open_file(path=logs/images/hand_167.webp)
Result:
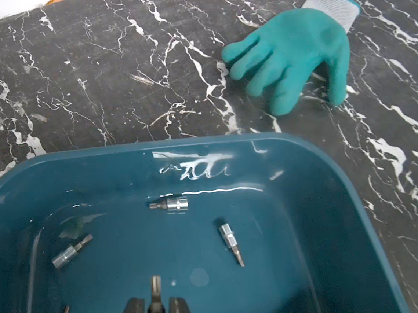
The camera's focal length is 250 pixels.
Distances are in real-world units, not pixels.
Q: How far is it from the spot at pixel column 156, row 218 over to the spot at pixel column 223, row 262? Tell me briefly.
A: About 64 millimeters, straight-line.
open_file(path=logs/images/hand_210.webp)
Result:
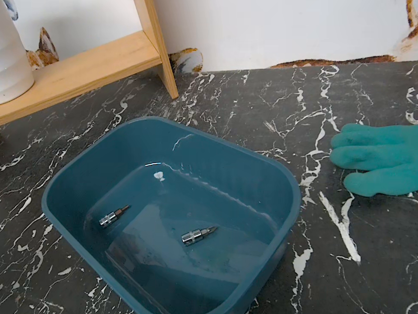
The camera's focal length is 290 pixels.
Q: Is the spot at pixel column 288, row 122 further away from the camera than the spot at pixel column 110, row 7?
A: Nope
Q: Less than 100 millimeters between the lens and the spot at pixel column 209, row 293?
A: Nope
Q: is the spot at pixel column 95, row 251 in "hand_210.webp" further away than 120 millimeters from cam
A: Yep
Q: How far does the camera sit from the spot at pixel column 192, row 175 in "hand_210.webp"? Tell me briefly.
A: That's 358 millimeters.
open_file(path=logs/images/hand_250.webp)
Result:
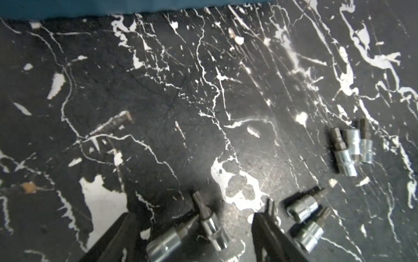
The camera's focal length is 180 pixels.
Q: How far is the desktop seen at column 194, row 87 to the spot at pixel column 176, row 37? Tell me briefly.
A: About 34 millimeters apart.
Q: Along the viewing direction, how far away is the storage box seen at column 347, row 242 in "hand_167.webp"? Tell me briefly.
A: Around 187 millimeters.
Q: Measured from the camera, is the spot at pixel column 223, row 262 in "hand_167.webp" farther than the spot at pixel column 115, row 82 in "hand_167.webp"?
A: Nope
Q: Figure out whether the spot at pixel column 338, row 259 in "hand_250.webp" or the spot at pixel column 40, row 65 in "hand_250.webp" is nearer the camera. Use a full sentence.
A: The spot at pixel column 40, row 65 in "hand_250.webp" is in front.
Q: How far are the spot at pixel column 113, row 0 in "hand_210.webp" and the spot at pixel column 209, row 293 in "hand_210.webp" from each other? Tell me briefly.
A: About 559 millimeters apart.
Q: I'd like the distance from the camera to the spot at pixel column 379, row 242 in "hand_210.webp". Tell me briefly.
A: I'd say 258 millimeters.
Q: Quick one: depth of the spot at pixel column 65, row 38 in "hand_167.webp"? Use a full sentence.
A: The spot at pixel column 65, row 38 in "hand_167.webp" sits about 272 millimeters away.
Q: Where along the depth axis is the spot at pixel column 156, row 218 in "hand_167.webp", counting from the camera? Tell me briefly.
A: 204 millimeters.
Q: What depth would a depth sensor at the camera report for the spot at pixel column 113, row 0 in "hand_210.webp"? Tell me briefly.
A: Its depth is about 593 millimeters.
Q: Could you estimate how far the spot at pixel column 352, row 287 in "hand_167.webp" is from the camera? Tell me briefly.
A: 184 millimeters or so.
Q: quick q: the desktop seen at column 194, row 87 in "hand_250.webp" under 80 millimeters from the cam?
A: Nope
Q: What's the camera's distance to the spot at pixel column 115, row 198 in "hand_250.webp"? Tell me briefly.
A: Around 104 millimeters.
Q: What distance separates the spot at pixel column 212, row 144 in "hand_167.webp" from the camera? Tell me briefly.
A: Roughly 180 millimeters.
